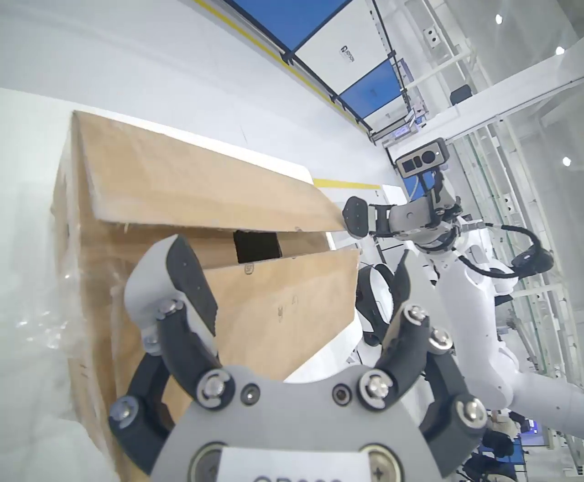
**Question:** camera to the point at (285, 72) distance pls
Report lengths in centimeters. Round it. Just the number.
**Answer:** 247

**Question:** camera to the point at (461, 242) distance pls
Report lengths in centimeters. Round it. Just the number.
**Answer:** 33

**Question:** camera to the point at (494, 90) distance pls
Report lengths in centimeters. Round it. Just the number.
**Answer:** 506

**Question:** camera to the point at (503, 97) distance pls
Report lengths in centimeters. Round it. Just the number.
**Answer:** 499

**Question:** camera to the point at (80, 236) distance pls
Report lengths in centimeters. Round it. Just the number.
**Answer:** 13

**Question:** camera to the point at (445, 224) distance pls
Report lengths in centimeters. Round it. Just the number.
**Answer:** 28

